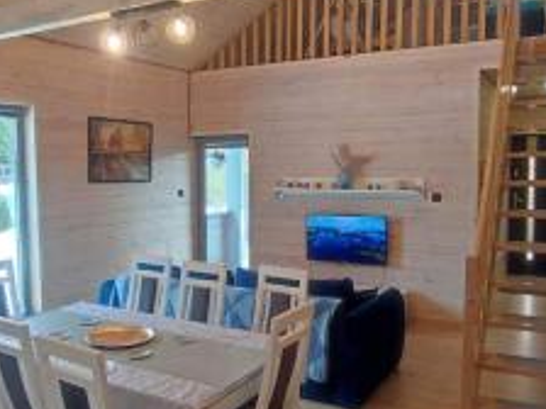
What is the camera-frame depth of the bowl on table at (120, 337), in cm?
273.0
